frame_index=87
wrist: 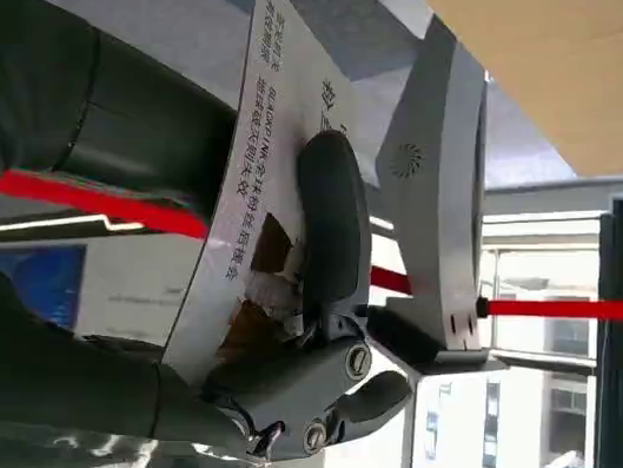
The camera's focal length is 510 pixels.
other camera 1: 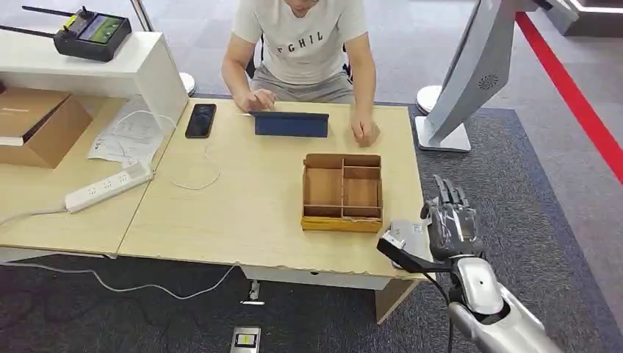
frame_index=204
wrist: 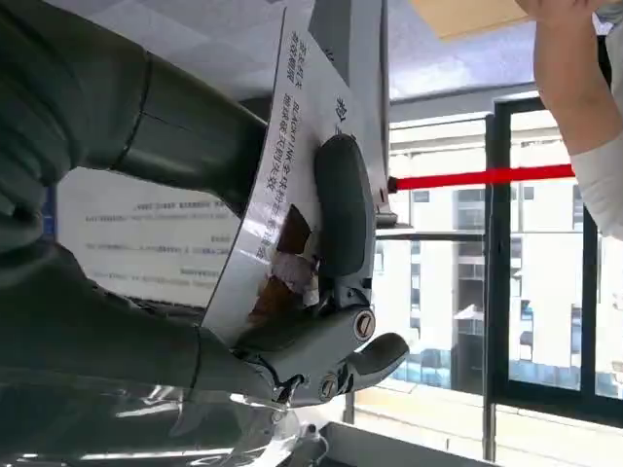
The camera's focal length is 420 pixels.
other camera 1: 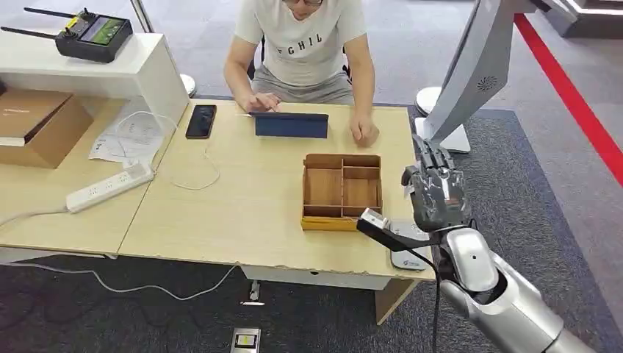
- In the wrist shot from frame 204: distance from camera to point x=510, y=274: 3.30 m
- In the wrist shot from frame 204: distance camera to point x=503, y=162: 3.33 m
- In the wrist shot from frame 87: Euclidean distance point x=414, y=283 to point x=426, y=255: 0.08 m
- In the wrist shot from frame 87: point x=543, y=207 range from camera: 3.29 m
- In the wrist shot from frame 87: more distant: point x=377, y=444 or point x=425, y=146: point x=377, y=444
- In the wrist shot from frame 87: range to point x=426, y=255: 1.25 m
